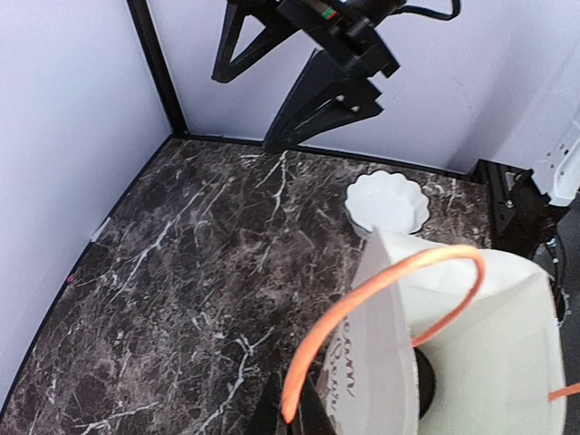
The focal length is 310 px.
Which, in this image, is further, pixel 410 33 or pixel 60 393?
pixel 410 33

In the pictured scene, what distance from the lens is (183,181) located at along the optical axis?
23.83 inches

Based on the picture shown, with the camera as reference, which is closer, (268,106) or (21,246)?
(21,246)

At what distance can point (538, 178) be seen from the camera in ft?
1.022

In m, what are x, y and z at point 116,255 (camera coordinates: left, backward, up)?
(0.301, -0.507, -0.066)

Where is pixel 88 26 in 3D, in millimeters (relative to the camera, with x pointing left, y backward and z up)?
(364, -426, 360)

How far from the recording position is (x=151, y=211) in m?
0.563

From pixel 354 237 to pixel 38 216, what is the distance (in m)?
0.544

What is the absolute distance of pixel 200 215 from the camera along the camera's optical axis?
54.3 centimetres

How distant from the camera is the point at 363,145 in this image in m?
0.648

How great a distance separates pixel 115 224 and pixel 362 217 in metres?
0.460

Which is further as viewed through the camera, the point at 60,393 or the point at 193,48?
the point at 193,48

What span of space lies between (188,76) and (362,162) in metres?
0.435

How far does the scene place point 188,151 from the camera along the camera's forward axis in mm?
664

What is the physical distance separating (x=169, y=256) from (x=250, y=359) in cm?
22.1

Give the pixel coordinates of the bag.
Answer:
(471, 344)

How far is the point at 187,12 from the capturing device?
1.691 ft

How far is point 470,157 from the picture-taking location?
56.9 centimetres
